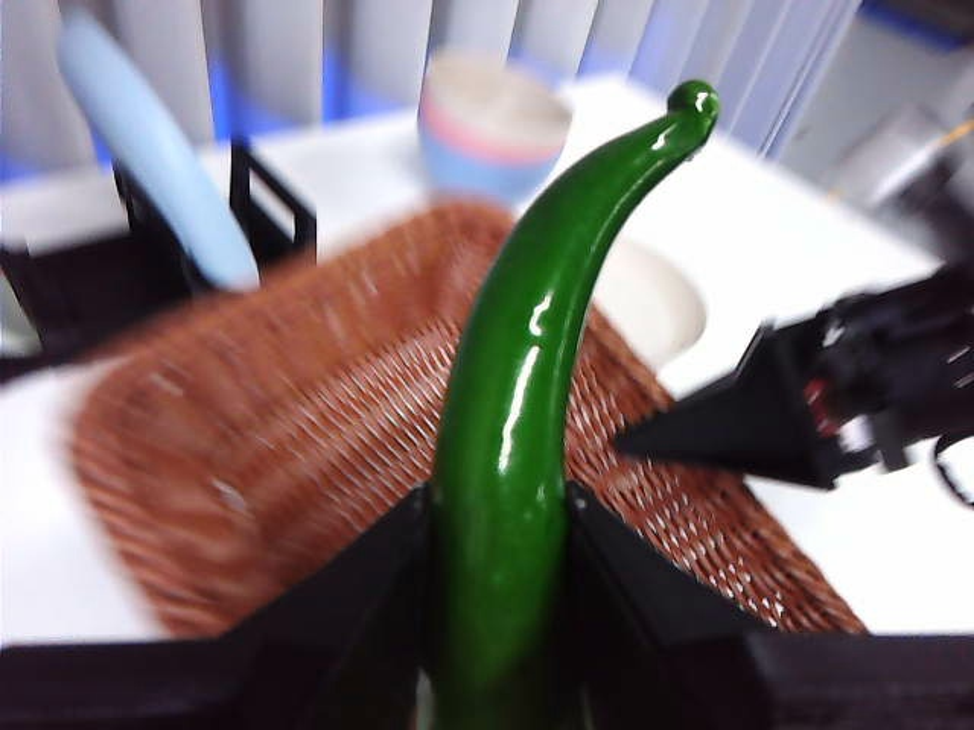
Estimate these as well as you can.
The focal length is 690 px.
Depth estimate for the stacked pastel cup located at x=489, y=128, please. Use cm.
It's about 61 cm away.
